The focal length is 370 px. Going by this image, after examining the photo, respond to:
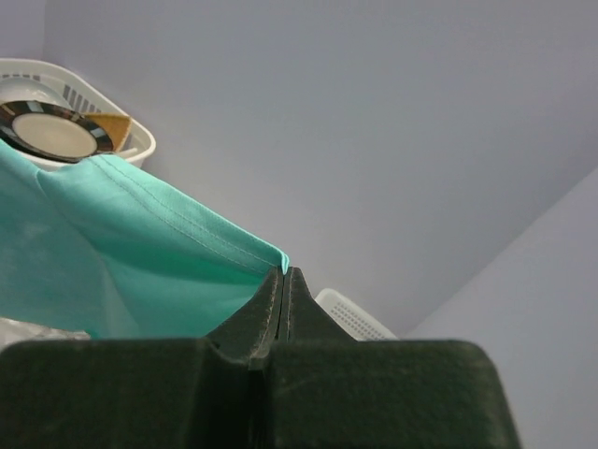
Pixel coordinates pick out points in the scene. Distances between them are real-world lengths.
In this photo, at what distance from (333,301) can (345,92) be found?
0.49 meters

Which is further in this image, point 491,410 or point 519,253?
point 519,253

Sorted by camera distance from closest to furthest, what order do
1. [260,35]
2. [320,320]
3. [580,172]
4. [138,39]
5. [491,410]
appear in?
[491,410]
[320,320]
[580,172]
[260,35]
[138,39]

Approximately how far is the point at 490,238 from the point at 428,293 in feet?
0.64

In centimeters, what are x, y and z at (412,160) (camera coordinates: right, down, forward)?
(22.9, -13.6, 75.7)

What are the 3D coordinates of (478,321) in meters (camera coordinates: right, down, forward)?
(0.343, 0.183, 0.704)

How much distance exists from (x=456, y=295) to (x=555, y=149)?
1.183 ft

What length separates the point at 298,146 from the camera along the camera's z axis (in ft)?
2.71

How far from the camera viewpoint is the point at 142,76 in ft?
2.90

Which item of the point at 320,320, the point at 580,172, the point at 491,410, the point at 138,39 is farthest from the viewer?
the point at 138,39

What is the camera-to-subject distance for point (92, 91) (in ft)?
3.05

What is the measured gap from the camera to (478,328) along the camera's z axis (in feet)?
2.27

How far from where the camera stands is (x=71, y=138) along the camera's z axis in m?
0.84

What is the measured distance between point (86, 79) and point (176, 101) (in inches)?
10.81

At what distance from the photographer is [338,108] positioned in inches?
29.98

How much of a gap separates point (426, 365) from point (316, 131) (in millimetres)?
797

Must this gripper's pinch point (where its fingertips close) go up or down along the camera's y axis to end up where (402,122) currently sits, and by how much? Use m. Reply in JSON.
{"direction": "up", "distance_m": 0.228}

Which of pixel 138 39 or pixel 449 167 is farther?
pixel 138 39

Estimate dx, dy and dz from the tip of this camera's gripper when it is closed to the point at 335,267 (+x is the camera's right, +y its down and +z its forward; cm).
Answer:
(9.3, 8.3, 78.3)

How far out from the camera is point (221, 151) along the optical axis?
897 mm

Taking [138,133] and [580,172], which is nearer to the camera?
[580,172]

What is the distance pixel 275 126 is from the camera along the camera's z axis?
82.5 centimetres

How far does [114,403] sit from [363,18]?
0.77m

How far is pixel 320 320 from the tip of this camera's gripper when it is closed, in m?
0.06

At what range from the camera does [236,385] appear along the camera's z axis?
47 mm

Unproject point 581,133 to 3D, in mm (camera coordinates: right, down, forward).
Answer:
(494, -164, 639)

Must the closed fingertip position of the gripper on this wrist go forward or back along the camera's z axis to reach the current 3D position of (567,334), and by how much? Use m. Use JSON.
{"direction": "forward", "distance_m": 0.371}
